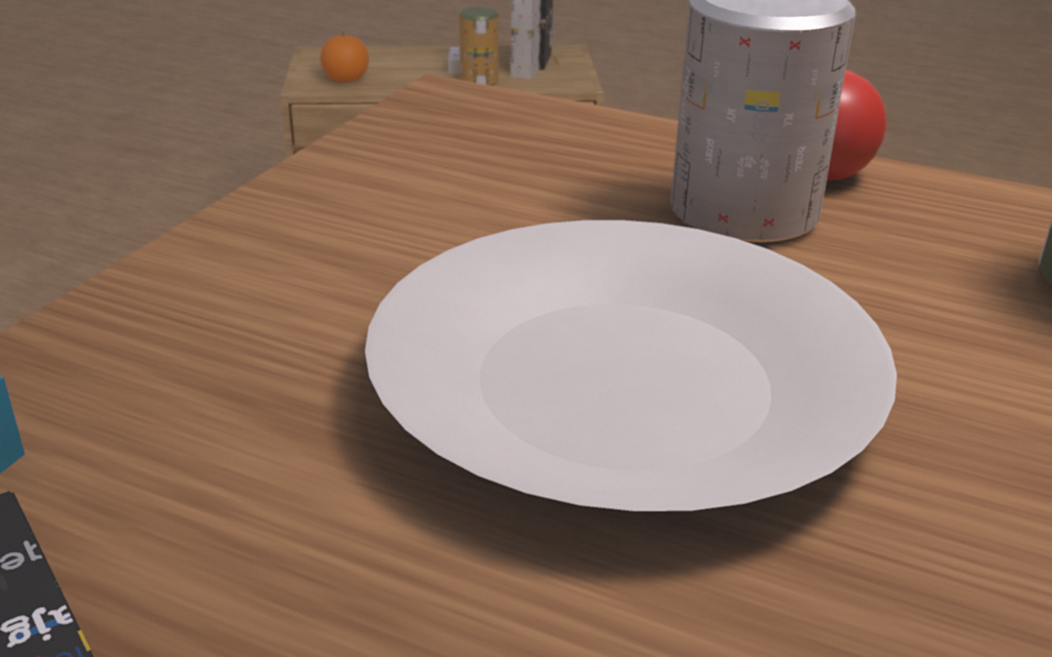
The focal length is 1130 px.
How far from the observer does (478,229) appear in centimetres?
55.2

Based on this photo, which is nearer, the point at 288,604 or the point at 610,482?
the point at 288,604

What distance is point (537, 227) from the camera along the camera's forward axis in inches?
19.88

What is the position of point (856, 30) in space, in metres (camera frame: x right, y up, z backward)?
(1.085, 0.977, -3.720)

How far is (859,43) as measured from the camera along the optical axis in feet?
11.85

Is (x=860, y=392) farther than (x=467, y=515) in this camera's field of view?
Yes

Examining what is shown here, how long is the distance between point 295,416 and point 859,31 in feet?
11.94

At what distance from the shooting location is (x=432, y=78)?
731 millimetres

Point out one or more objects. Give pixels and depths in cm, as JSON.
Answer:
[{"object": "can", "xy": [759, 115], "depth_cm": 50.5}]

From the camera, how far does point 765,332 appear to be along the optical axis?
1.515ft

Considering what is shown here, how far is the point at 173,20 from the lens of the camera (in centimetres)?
367.6

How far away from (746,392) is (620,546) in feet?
0.32

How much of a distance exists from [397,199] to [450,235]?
0.05 m

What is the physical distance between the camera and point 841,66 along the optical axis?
1.666 feet

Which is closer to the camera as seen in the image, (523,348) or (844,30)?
(523,348)

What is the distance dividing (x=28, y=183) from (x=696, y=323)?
2.49 metres

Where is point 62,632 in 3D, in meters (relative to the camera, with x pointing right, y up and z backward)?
(-0.128, -0.084, -0.312)

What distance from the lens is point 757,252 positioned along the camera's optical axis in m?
0.49
